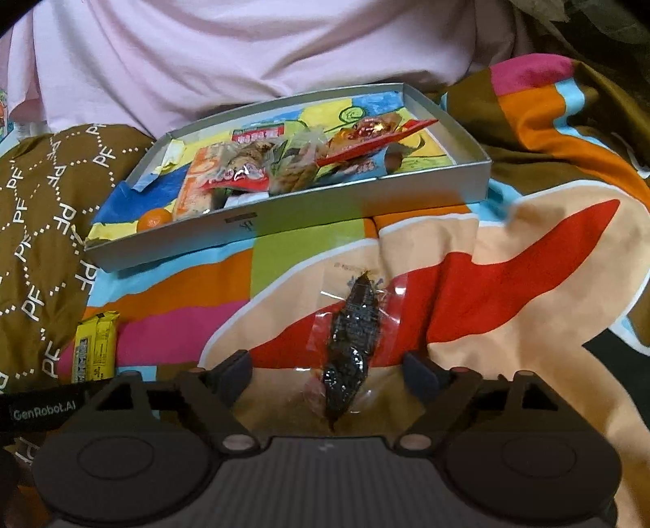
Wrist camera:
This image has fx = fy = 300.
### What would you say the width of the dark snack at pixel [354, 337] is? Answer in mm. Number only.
25

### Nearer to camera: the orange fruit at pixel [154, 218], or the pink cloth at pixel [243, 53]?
orange fruit

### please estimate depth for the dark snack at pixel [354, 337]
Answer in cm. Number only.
15.8

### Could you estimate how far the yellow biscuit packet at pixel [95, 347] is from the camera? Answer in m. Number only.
0.166

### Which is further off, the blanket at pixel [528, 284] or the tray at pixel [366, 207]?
tray

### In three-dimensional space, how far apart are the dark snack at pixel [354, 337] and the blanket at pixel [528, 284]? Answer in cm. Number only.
11.4

